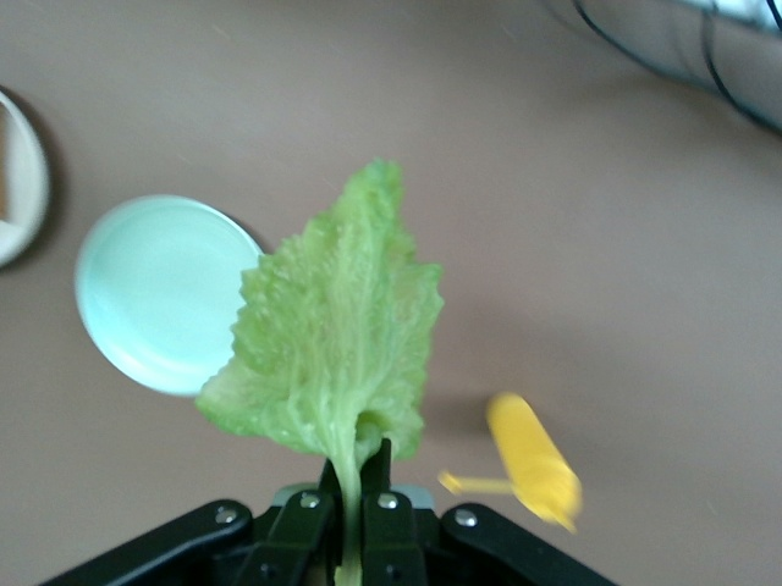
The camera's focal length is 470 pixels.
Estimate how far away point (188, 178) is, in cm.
47.7
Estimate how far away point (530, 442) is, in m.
0.41
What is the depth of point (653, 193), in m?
0.47
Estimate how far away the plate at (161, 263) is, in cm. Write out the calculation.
Real span ≈ 20.1 cm
Edges: (132, 379), (187, 198)
Apparent span = √((187 − 132)² + (379 − 198)²) = 189 px
Depth = focal length × real span ÷ apparent span = 470 × 20.1 ÷ 189 = 50.0 cm
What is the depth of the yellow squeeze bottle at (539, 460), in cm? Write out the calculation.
Real span ≈ 4.7 cm
Edges: (511, 480), (556, 449)
Apparent span = √((556 − 511)² + (480 − 449)²) = 55 px
Depth = focal length × real span ÷ apparent span = 470 × 4.7 ÷ 55 = 40.2 cm
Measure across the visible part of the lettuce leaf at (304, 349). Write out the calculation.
Real span ≈ 6.5 cm
Edges: (235, 323), (422, 394)
Apparent span = √((422 − 235)² + (394 − 323)²) = 200 px
